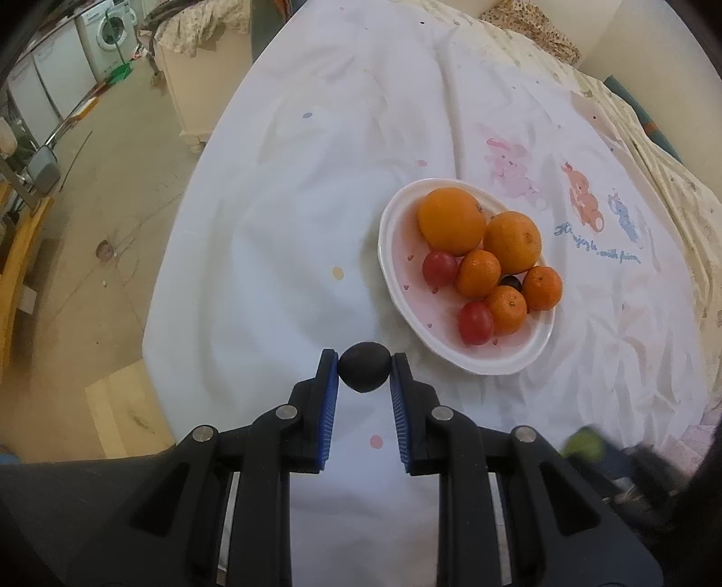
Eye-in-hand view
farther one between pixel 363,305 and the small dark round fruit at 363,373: pixel 363,305
